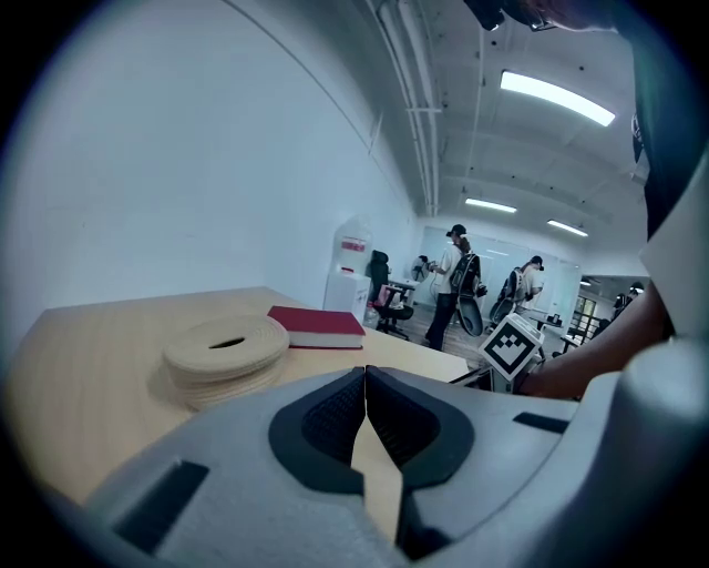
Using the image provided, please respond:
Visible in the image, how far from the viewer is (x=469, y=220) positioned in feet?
13.286

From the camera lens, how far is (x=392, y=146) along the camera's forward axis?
199.9cm

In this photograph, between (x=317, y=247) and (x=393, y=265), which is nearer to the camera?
(x=317, y=247)

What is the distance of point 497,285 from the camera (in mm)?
3831

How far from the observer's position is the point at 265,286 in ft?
2.864

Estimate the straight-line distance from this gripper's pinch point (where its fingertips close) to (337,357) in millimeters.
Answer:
323

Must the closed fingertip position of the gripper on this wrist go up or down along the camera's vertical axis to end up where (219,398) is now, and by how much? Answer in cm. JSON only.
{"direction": "down", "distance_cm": 10.4}

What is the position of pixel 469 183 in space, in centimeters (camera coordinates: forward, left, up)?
(353.1, -288.0, 266.5)

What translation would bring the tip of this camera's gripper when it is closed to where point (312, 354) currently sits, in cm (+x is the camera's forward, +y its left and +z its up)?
(28.2, 12.3, -11.9)

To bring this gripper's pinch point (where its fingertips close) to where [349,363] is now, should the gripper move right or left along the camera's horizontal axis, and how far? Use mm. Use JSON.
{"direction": "left", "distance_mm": 31}

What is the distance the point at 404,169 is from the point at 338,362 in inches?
135.47

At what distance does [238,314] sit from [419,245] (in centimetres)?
490.7

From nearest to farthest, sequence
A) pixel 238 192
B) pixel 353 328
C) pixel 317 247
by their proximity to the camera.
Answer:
1. pixel 353 328
2. pixel 238 192
3. pixel 317 247

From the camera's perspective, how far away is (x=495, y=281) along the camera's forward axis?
3852 millimetres

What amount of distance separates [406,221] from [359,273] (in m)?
2.737

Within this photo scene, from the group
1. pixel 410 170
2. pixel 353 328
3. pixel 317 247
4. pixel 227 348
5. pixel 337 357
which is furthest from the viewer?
pixel 410 170

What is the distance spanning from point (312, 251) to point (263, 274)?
43.1 centimetres

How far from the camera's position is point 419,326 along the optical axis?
301.1 centimetres

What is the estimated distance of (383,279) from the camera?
7.672ft

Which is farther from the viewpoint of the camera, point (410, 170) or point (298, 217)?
point (410, 170)

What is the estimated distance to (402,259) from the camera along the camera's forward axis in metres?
4.160

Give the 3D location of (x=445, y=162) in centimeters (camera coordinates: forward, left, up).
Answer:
(330.9, -213.2, 302.1)

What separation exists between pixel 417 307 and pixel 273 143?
445.4 centimetres

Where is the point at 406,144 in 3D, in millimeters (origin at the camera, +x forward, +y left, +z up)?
(2394, -828, 2484)

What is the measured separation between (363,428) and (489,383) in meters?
0.200

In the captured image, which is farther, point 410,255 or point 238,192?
point 410,255

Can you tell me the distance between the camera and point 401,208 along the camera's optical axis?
3.033m
